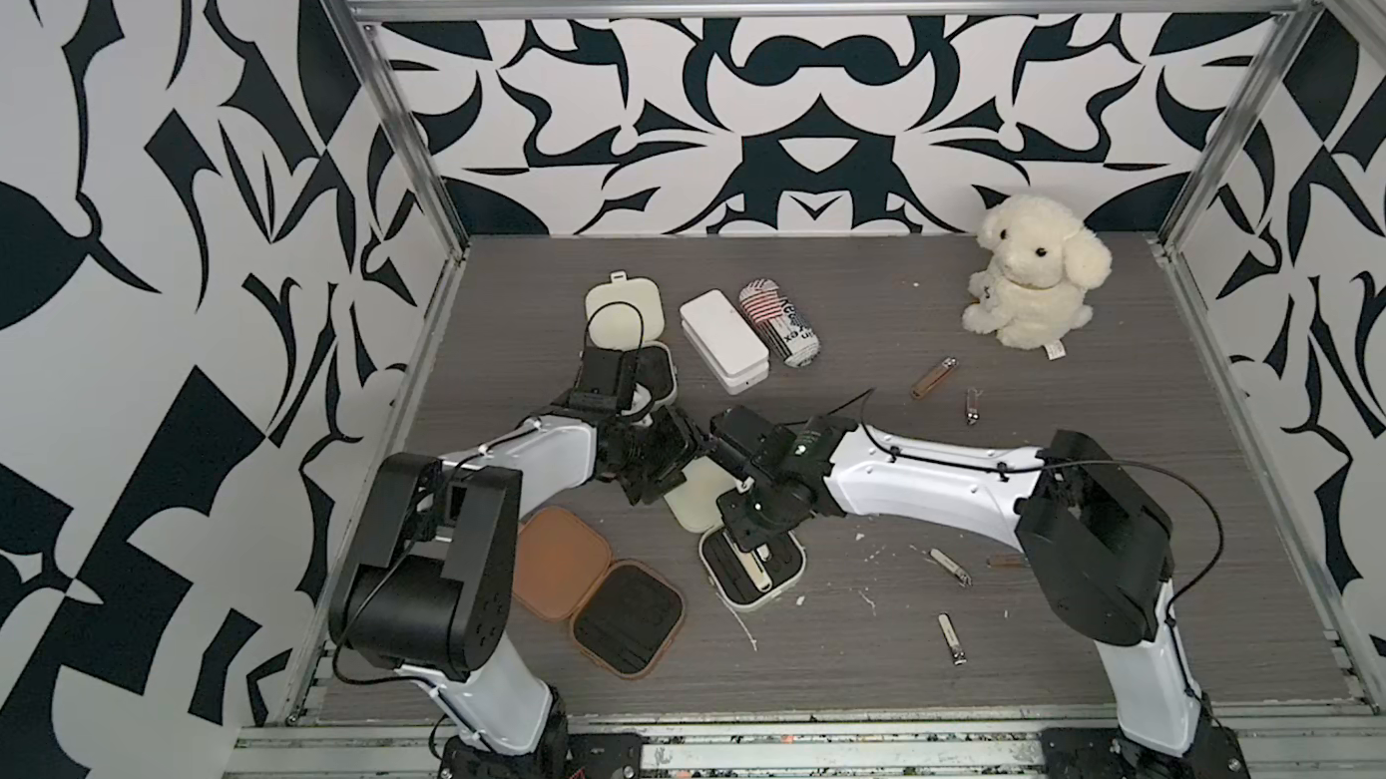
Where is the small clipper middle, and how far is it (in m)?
(962, 576), 0.878 m
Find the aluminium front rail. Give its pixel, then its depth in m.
(293, 776), 0.772 m
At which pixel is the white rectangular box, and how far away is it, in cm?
(709, 319), 106.7 cm
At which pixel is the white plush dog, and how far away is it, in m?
(1042, 264), 0.961 m
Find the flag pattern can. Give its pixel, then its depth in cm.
(763, 301), 109.8 cm
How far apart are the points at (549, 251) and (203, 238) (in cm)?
56.0
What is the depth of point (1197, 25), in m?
1.004
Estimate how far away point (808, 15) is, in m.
0.978
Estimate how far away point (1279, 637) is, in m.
0.847
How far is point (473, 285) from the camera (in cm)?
118.9
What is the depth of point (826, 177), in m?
1.181
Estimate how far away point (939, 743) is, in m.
0.790
